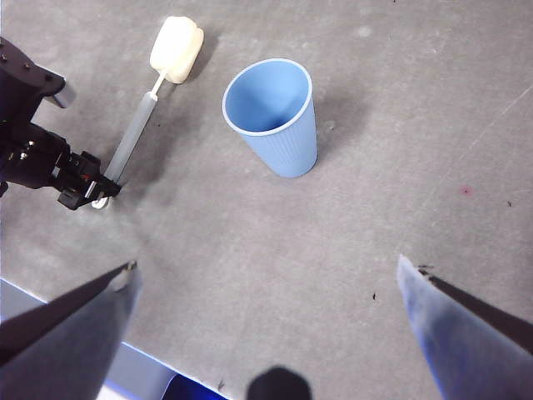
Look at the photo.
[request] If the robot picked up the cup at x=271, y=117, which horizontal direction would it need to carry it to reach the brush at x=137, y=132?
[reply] left
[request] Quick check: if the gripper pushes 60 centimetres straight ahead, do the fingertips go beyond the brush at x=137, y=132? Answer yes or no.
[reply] yes
